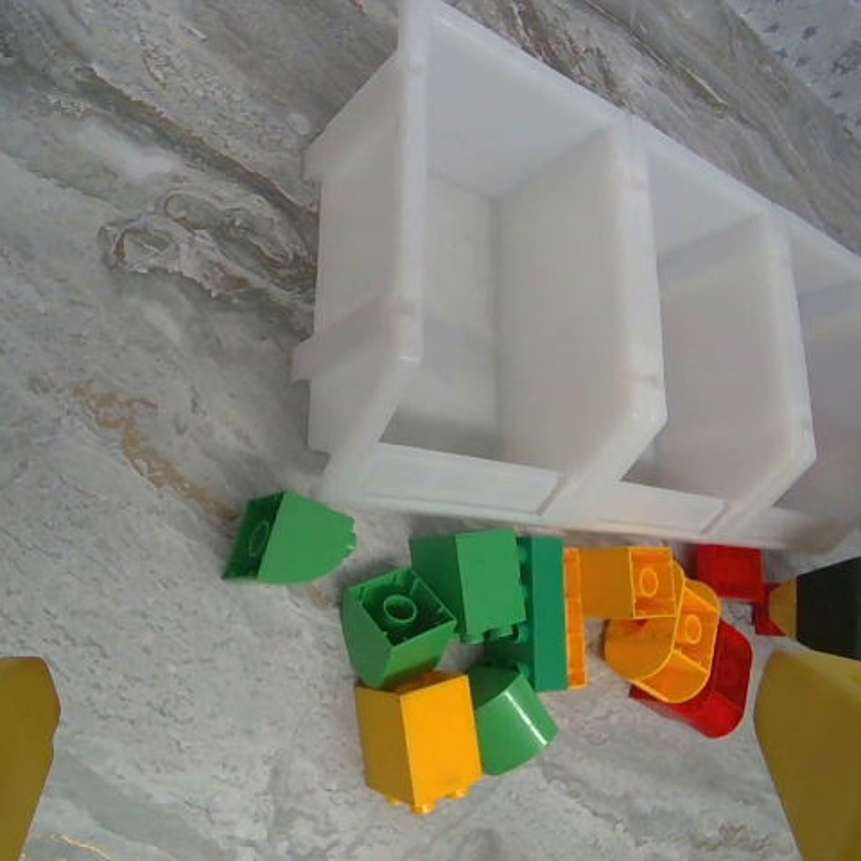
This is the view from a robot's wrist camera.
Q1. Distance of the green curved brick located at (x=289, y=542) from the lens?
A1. Approximately 9.2 in

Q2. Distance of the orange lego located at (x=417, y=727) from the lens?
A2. Approximately 9.8 in

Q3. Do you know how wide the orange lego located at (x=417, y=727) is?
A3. Approximately 1.7 in

